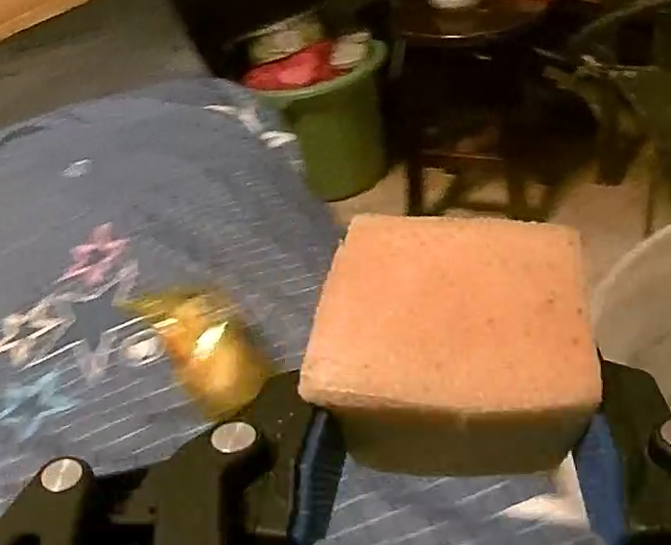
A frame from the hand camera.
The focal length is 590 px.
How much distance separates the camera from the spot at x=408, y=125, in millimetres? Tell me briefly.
The camera sees the spot at x=408, y=125 at a depth of 1188 millimetres.
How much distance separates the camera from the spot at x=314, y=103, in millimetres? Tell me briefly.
The camera sees the spot at x=314, y=103 at a depth of 1209 millimetres.
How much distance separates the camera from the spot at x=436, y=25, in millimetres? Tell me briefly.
The camera sees the spot at x=436, y=25 at a depth of 939 millimetres.
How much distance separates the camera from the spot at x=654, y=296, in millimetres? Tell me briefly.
The camera sees the spot at x=654, y=296 at a depth of 314 millimetres.
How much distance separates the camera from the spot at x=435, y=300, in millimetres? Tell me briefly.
The camera sees the spot at x=435, y=300 at a depth of 97 millimetres.
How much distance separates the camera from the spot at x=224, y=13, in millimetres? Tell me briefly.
The camera sees the spot at x=224, y=13 at a depth of 1211 millimetres.
